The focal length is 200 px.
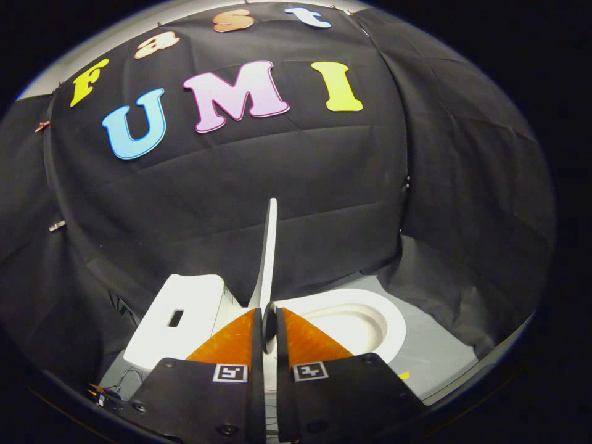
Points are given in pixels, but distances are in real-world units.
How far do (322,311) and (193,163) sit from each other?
78.2cm

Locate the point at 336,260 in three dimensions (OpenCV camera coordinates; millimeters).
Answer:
(232, 245, 1086)

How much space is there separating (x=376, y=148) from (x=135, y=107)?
3.612ft

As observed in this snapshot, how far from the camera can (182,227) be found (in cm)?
80.1

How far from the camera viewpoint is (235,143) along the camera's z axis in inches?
27.00

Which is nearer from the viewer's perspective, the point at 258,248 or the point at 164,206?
the point at 164,206

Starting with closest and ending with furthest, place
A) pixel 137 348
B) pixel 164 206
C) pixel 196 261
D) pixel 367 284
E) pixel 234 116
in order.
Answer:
pixel 137 348 < pixel 234 116 < pixel 164 206 < pixel 196 261 < pixel 367 284

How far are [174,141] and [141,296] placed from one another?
1147 mm

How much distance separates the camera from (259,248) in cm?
94.3

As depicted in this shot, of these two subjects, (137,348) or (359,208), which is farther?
(359,208)

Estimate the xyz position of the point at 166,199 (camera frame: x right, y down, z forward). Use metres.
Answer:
(-0.551, -0.116, 0.721)

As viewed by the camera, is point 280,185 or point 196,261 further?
point 196,261

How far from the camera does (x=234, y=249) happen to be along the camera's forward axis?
0.915 meters

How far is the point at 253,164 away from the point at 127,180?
58.3 centimetres

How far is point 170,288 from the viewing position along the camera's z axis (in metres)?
0.484

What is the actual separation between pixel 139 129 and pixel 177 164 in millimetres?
276

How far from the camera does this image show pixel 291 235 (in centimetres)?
94.0

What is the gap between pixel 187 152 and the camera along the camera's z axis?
2.140ft

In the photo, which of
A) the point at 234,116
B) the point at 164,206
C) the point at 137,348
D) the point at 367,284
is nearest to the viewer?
the point at 137,348

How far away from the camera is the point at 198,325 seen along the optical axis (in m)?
0.353

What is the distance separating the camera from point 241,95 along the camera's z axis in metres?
0.592

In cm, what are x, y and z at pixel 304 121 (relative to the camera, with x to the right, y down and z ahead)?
(5.0, -45.6, 69.6)

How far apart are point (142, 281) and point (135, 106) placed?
1.122m
